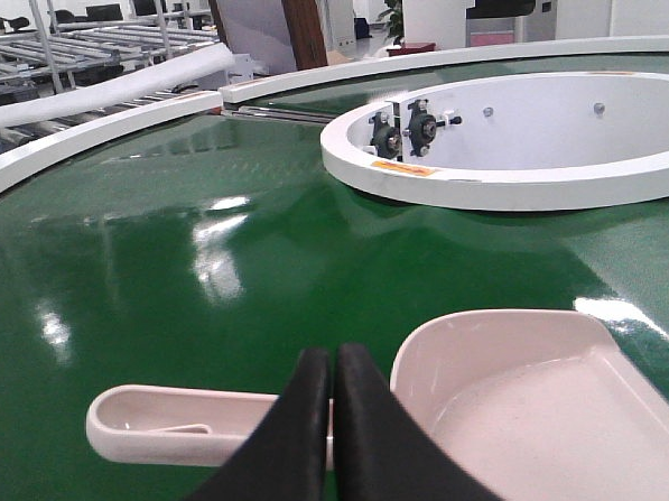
The distance from the gripper fingertips to the dustpan near (548,416) is what in mm? -> The distance from the fingertips to the dustpan near (548,416) is 235 millimeters.
